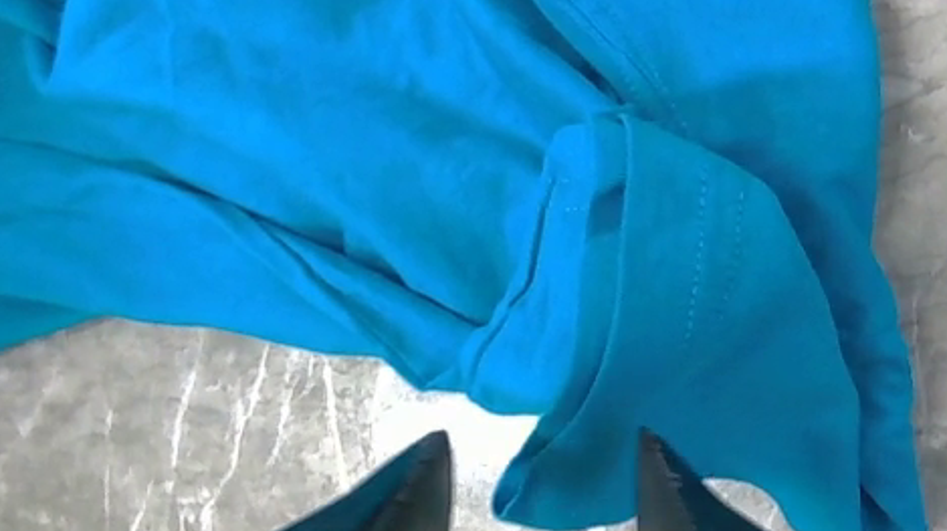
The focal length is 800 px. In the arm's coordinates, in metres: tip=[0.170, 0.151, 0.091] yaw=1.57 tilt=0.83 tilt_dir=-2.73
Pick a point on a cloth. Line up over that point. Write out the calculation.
Cloth: at (528, 142)
Where the gripper would land: (585, 430)
Offset right in the picture: about -0.038 m
Offset up in the picture: about 0.067 m
Picture right, in the arm's axes = (cos(yaw), sin(yaw)) = (cos(1.57), sin(1.57)) = (0.001, 1.000)
Picture up, in the arm's axes = (-sin(yaw), cos(yaw)) = (-1.000, 0.001)
Move = offset right * picture right + offset up * picture up = -0.038 * (0.001, 1.000) + 0.067 * (-1.000, 0.001) = (-0.067, -0.038) m
Target = tip + move = (0.170, 0.151) + (-0.067, -0.038) = (0.103, 0.113) m
Length of the move = sqrt((-0.067)^2 + (-0.038)^2) = 0.077 m
Already lined up (within 0.02 m)? 0.077 >= 0.02, so no
